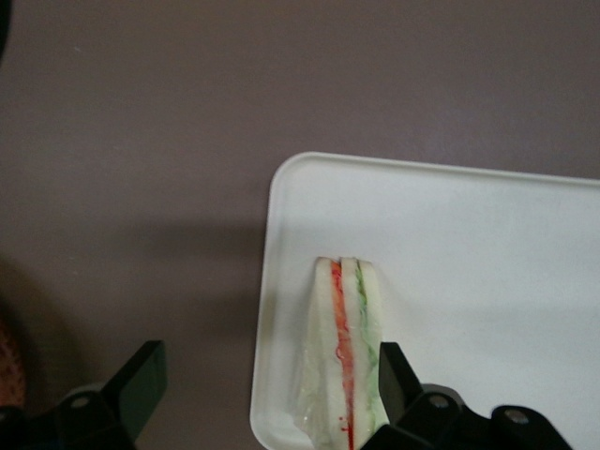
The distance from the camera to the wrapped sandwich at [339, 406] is 23.3 cm.
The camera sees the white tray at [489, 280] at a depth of 30.1 cm.
